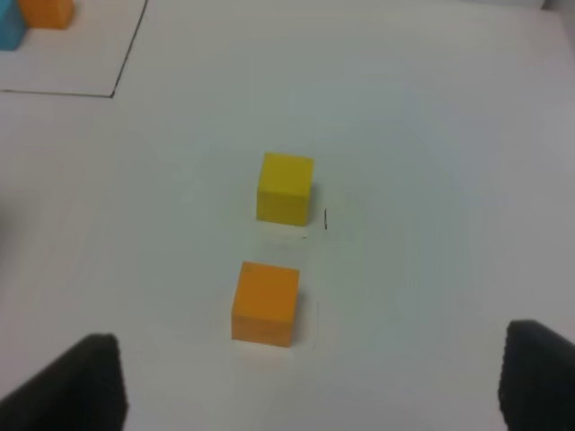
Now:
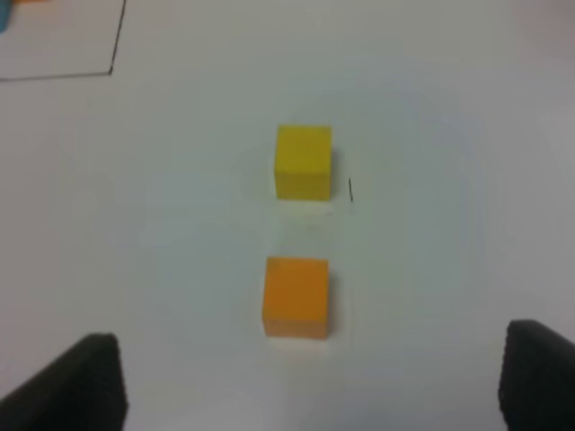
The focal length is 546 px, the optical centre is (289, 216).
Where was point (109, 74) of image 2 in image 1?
[111, 97]
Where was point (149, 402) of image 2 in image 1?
hidden
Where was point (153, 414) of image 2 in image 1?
hidden
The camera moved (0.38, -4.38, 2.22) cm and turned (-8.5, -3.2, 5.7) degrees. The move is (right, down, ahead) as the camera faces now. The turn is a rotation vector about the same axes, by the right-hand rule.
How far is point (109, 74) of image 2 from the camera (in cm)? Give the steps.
In image 1: (111, 97)
Lens distortion: small
Without the rotation = (111, 97) rotated by (8.5, 3.2, -5.7) degrees = (122, 29)
Disparity in y = 29 - 74 = -45 px
Pixels from centre = 29 - 216 = -187 px
Depth = (focal length * move down - pixels from centre * move ahead) / disparity = (546 * (-4.38) - (-187) * 2.22) / (-45) = (-2391.48 - (-415.14)) / (-45) = -1976.34 / (-45) = 43.9 cm
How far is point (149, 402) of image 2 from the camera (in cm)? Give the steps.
In image 1: hidden, so can't triangulate
Depth by eye ≈ 30.9 cm
